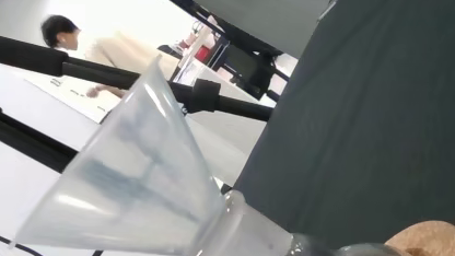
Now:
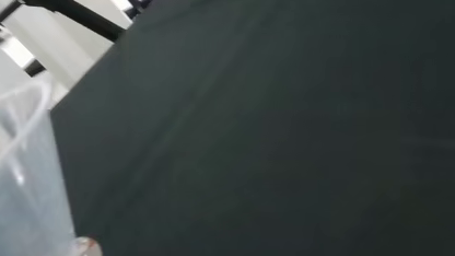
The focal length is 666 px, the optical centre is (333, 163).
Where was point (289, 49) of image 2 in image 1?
[408, 48]
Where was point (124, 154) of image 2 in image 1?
[291, 197]
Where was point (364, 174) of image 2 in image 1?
out of view
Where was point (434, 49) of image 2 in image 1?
out of view
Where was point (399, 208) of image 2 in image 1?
out of view
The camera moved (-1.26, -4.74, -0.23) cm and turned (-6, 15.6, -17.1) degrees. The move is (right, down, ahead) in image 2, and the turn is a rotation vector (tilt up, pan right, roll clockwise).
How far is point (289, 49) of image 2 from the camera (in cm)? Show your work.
Same point in image 1: (408, 48)
Lens distortion: small
Corrected for the turn = (408, 48) rotated by (6, -15.6, 17.1) degrees = (270, -24)
Disparity in y = -24 − 49 = -73 px
Pixels from centre = -24 − 163 = -187 px
Depth = (focal length × move down − pixels from centre × move ahead) ÷ disparity = (666 × (-4.74) − (-187) × (-0.23)) ÷ (-73) = (-3156.84 − 43.01) ÷ (-73) = -3199.85 ÷ (-73) = 43.8 cm
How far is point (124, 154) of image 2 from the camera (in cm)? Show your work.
Same point in image 1: (291, 197)
Lens distortion: small
Corrected for the turn = (291, 197) rotated by (6, -15.6, 17.1) degrees = (105, 85)
Disparity in y = 85 − 154 = -69 px
Pixels from centre = 85 − 163 = -78 px
Depth = (focal length × move down − pixels from centre × move ahead) ÷ disparity = (666 × (-4.74) − (-78) × (-0.23)) ÷ (-69) = (-3156.84 − 17.94) ÷ (-69) = -3174.78 ÷ (-69) = 46.0 cm
